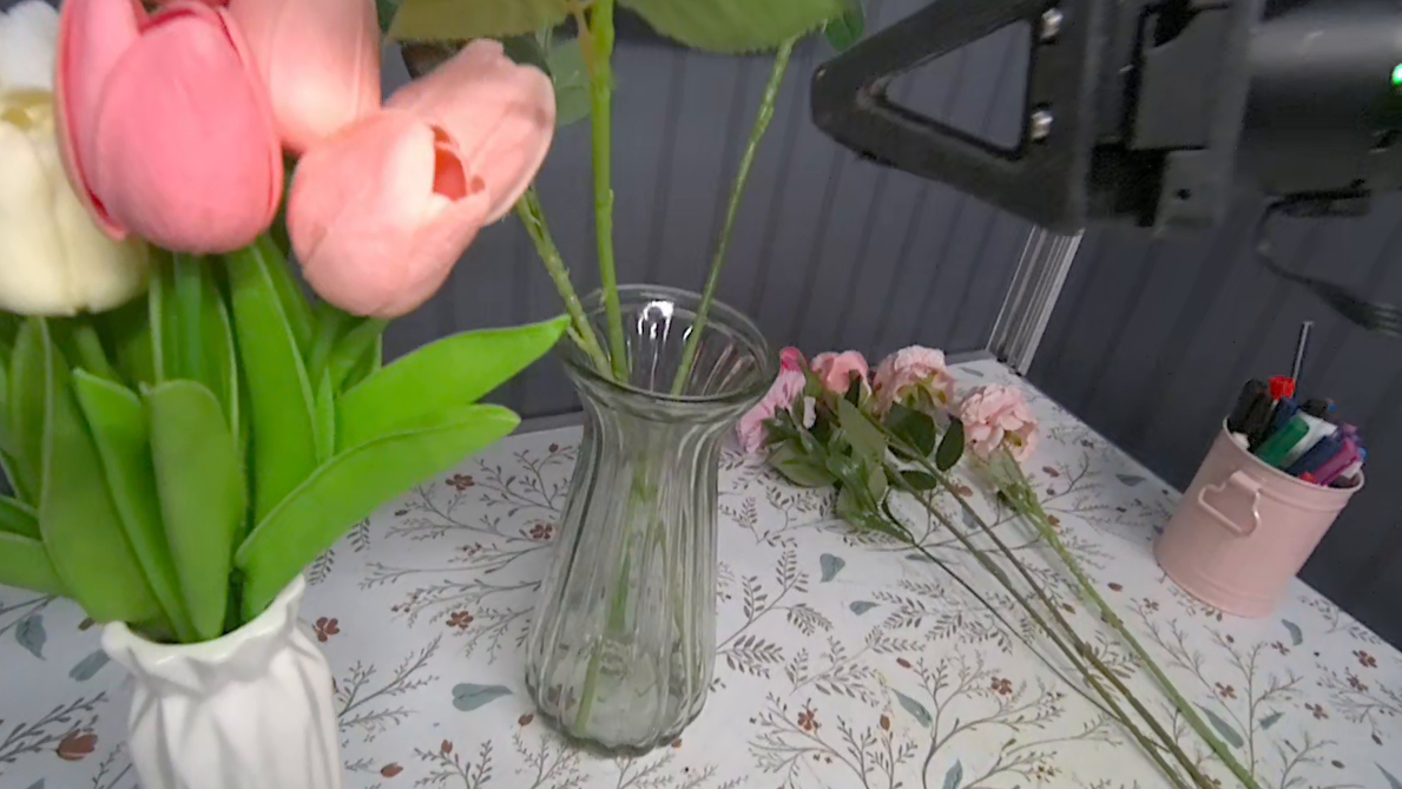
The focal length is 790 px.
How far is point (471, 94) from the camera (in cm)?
19.3
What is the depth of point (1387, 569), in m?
0.66
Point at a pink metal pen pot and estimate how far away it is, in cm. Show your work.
Pixel: (1248, 524)
Edges: (1206, 602), (1282, 473)
Size in pixels = √((1282 − 1206)² + (602 − 473)²) = 150 px
Physical size ≈ 10.8 cm
Distance from the camera = focal length × physical size / size in pixels = 790 × 10.8 / 150 = 56.9 cm
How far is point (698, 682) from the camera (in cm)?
42.1
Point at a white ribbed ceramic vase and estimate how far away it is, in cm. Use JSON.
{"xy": [234, 711], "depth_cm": 23.4}
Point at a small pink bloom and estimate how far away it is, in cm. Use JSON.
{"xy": [163, 106], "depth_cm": 13.9}
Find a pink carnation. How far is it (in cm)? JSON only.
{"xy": [996, 416], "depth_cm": 69.7}
